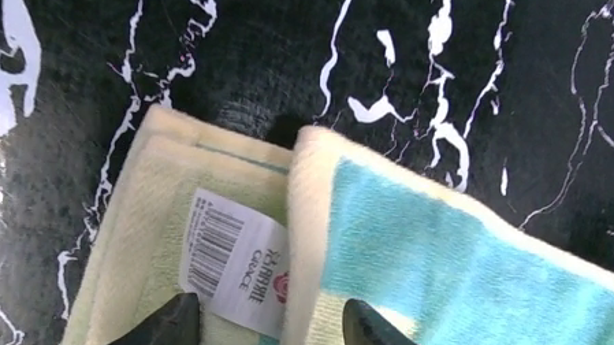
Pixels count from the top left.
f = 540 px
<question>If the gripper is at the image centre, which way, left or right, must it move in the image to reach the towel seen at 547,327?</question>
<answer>right</answer>
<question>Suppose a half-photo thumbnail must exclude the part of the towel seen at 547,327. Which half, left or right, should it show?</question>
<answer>left</answer>
